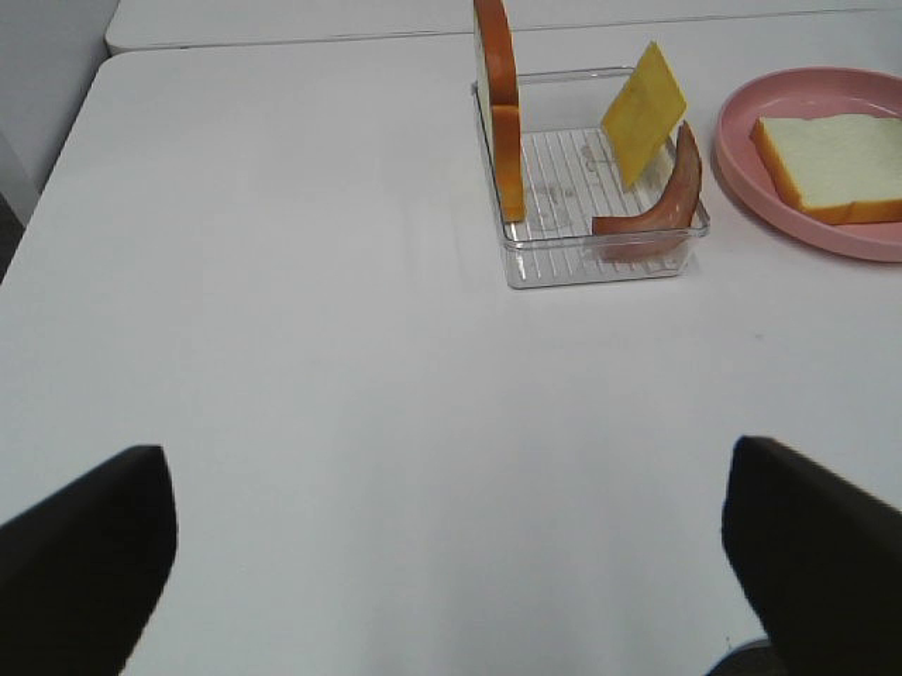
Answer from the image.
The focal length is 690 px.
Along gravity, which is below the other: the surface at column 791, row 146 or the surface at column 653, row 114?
The surface at column 791, row 146 is lower.

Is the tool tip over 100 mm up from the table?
Yep.

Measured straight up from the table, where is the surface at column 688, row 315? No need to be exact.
It's 0 mm up.

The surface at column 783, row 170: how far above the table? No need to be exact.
It's 23 mm up.

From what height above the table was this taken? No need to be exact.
The camera is at 356 mm.

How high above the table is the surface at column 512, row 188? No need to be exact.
Its height is 39 mm.

